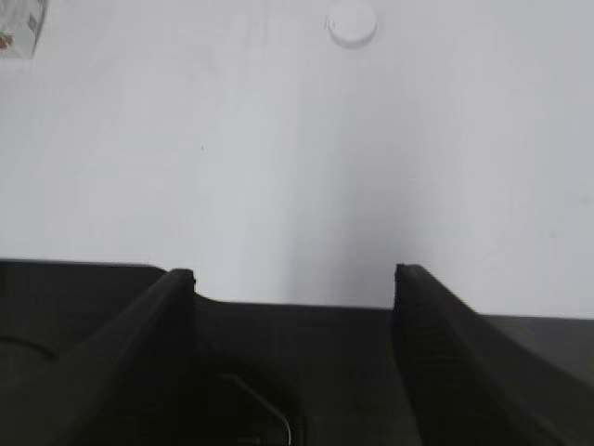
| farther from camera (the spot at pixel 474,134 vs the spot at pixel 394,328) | The spot at pixel 474,134 |
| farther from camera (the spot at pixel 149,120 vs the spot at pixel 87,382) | The spot at pixel 149,120 |
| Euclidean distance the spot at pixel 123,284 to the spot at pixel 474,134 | 286 millimetres |
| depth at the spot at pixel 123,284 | 334 millimetres |
